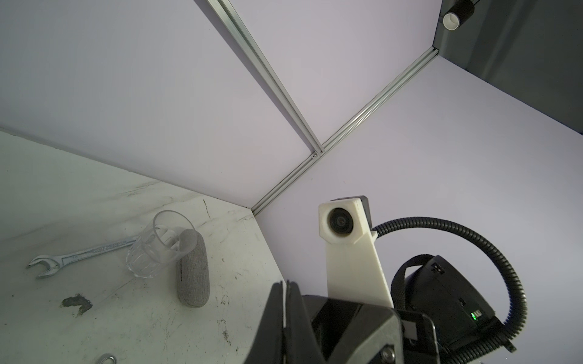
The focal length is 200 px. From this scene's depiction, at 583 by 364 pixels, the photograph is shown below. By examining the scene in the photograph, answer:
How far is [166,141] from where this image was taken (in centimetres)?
50.0

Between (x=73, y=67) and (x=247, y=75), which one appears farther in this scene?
(x=247, y=75)

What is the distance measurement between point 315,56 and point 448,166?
0.552 m

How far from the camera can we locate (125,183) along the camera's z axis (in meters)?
0.450

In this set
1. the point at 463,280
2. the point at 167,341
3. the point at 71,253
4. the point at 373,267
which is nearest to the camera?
the point at 373,267

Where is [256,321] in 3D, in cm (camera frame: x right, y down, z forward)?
(-7.4, 32.9, 50.5)

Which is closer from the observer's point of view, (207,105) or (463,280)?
(463,280)

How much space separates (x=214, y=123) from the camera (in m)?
0.533

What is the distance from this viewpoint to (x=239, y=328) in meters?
0.451

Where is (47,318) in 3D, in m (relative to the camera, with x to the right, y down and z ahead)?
(-0.280, 0.154, 0.240)

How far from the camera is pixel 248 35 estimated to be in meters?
0.406

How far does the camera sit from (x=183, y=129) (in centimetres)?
50.2

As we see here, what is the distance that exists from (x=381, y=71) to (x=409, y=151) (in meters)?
0.285

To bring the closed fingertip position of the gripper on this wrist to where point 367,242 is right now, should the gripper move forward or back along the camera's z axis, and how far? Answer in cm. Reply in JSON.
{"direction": "forward", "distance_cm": 6.0}

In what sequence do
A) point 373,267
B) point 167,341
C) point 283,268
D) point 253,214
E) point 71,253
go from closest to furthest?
point 373,267 → point 71,253 → point 167,341 → point 283,268 → point 253,214

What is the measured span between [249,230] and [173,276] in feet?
1.235

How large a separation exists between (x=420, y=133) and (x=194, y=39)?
2.465 ft

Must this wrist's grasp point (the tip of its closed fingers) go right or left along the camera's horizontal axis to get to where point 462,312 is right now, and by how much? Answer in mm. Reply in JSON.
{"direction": "right", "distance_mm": 145}

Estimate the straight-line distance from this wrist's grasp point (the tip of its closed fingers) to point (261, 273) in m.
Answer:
0.612

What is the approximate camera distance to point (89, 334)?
0.259 m

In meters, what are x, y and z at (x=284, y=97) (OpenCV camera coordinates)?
(-0.007, -0.209, 0.563)

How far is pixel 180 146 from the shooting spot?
1.739ft

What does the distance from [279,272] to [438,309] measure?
63.2 cm

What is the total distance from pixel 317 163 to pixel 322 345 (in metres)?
0.769

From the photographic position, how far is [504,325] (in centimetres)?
15.3

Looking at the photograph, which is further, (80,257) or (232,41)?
(232,41)

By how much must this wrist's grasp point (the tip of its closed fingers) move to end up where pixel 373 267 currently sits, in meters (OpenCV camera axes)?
(0.065, 0.011, 0.058)
